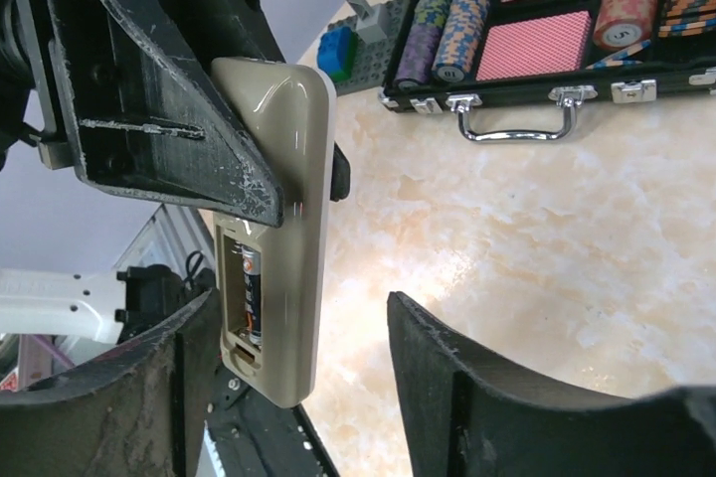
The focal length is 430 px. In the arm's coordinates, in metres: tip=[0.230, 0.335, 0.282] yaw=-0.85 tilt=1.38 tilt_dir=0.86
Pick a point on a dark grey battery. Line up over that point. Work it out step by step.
Dark grey battery: at (252, 263)
Where the gripper would land: (304, 300)
Offset right in the image: about -0.014 m
Offset up in the image: about 0.013 m
Image right, in the arm's axes = (cos(yaw), sin(yaw)) = (cos(-0.85), sin(-0.85)) = (0.660, -0.751)
Image up, in the arm's axes = (-sin(yaw), cos(yaw)) = (0.751, 0.660)
Move = offset right * image right + offset up * image up = -0.014 * (0.660, -0.751) + 0.013 * (0.751, 0.660) = (0.001, 0.019) m
Target = tip + move = (0.230, 0.335) + (0.001, 0.019) = (0.231, 0.354) m
Length of the move = sqrt(0.001^2 + 0.019^2) = 0.019 m
Already lined up (within 0.02 m)? 0.019 < 0.02, so yes
